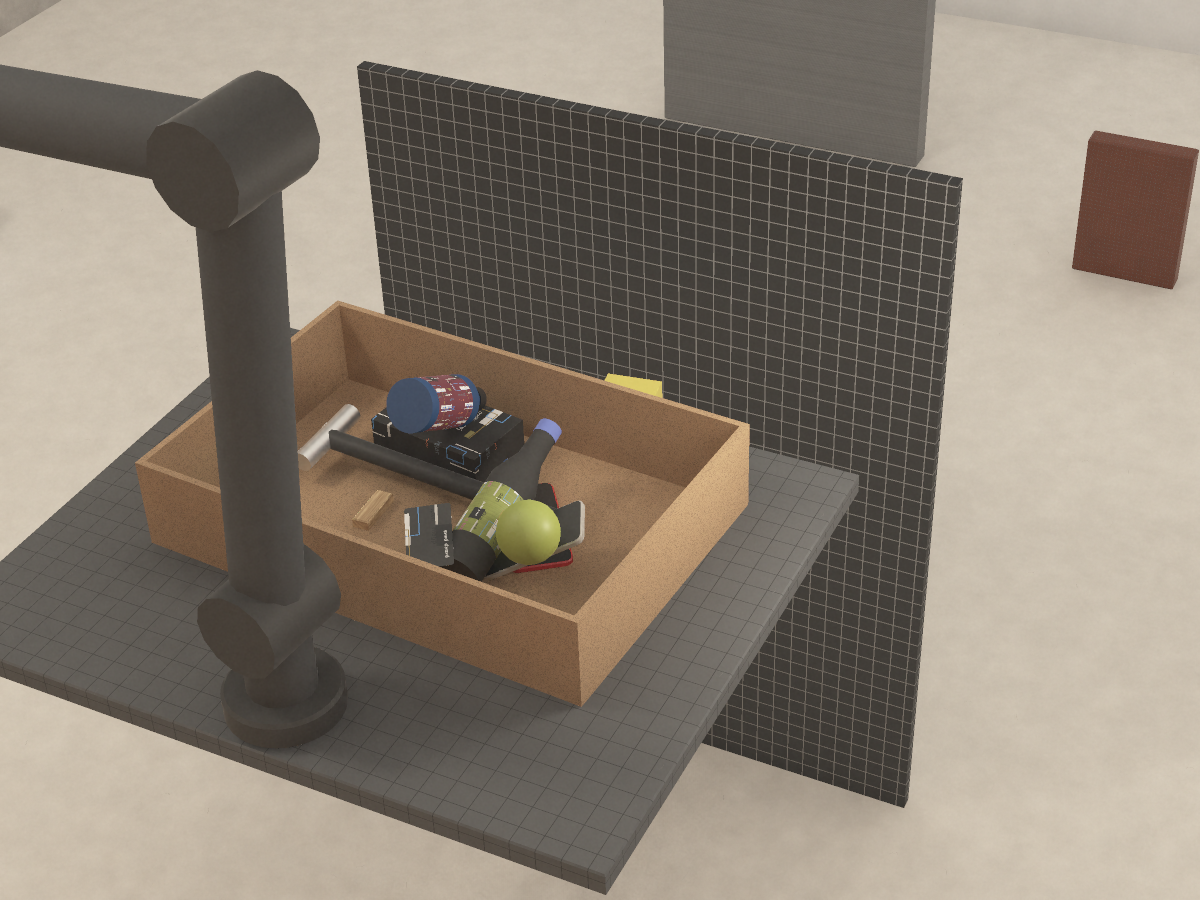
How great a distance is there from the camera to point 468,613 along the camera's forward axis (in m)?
2.143

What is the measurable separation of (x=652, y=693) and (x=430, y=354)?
2.020 feet

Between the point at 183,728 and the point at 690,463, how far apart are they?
26.93 inches

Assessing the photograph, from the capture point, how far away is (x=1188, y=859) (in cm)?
306.9

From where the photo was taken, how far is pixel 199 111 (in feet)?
5.468

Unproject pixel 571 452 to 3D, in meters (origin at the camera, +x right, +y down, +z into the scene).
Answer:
(-0.036, 0.003, 2.497)

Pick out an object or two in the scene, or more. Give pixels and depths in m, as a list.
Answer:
- bottle (434, 403): 2.332 m
- hammer (380, 456): 2.434 m

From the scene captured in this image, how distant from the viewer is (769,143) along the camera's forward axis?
102.72 inches

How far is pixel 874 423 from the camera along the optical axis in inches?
109.13

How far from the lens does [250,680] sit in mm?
2082

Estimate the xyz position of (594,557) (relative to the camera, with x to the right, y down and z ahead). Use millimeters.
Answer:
(-6, 126, 2328)

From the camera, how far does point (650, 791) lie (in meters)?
2.027

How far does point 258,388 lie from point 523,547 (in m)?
0.470

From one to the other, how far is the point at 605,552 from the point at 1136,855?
4.016 ft

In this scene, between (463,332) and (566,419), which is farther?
(463,332)

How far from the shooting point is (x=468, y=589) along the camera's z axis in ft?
6.958

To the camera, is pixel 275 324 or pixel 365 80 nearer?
pixel 275 324
